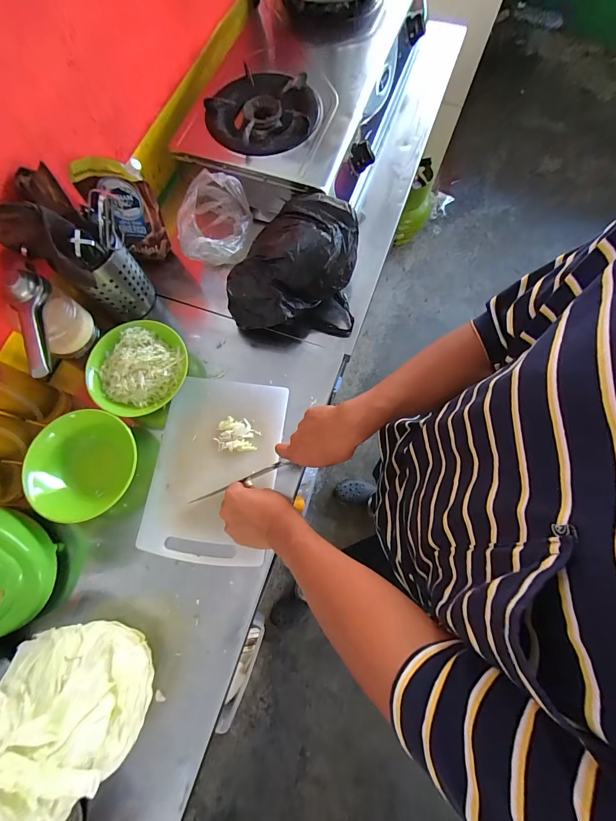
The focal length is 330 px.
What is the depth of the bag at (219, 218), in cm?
63.7
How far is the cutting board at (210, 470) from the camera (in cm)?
56.9
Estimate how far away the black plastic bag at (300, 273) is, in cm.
61.6
